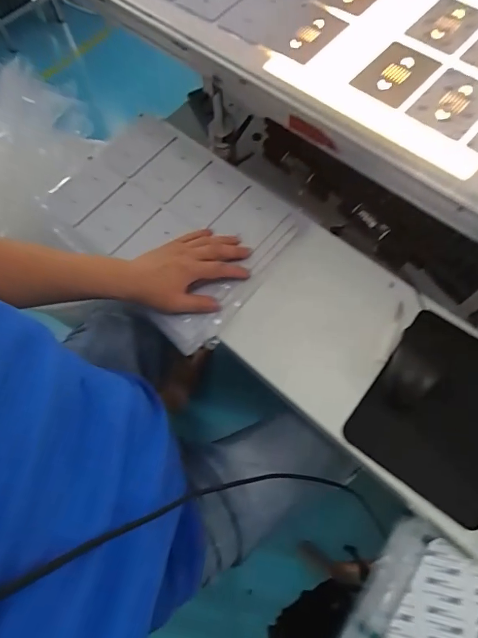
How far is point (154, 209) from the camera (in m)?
0.63
